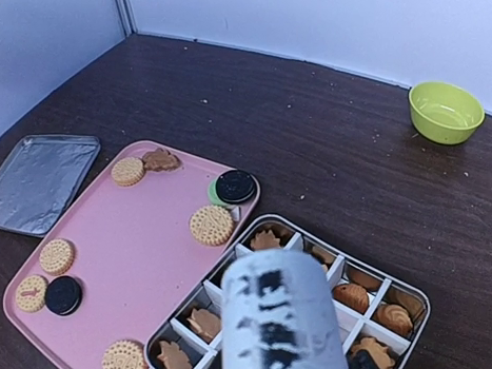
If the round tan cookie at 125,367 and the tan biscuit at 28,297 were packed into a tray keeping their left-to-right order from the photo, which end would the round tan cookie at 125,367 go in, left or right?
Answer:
right
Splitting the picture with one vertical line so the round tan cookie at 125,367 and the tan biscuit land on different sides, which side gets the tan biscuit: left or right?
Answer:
left
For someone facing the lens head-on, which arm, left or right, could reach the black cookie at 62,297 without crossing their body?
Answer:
right
